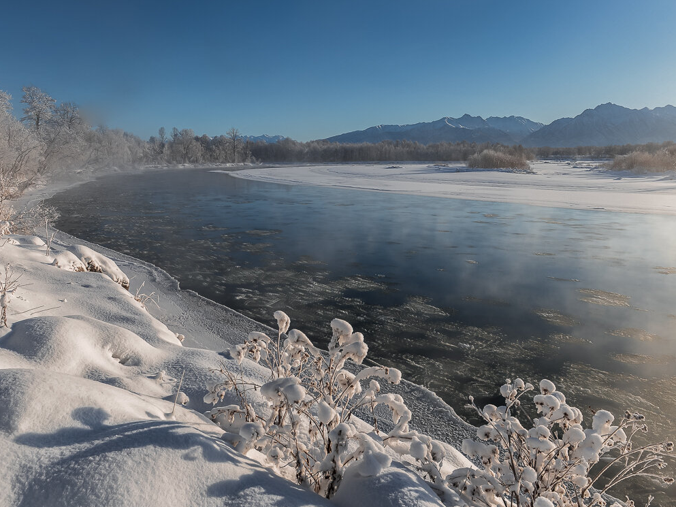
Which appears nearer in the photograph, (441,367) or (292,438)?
(292,438)

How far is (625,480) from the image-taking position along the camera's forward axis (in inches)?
124

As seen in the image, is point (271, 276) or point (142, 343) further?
point (271, 276)

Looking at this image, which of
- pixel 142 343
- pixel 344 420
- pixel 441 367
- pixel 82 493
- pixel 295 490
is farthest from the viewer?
pixel 441 367

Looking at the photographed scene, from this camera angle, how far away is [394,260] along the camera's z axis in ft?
28.9

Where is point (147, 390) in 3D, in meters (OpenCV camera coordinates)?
(-1.21, 0.87, 2.62)

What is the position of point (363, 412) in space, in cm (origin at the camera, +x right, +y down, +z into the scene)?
(22, 140, 369)

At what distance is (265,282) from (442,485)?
18.5 ft

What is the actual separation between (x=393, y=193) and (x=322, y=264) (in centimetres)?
1448

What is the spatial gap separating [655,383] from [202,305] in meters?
5.43

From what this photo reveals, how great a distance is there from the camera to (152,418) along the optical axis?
2.03m

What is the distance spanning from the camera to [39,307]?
3.82 meters

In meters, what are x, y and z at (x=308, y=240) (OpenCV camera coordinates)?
(-0.75, -0.32, 10.65)

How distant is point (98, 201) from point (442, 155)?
70698mm

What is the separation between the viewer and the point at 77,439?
5.47 feet

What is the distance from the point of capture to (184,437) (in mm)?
1760

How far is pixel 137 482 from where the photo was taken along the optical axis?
1510mm

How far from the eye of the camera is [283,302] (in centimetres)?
624

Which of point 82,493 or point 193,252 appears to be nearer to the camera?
point 82,493

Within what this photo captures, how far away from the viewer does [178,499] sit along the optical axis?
4.97ft

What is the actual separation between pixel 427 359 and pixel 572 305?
2959 mm

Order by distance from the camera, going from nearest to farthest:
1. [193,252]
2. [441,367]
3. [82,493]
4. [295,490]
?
[82,493] < [295,490] < [441,367] < [193,252]

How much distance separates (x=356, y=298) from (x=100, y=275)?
363 centimetres
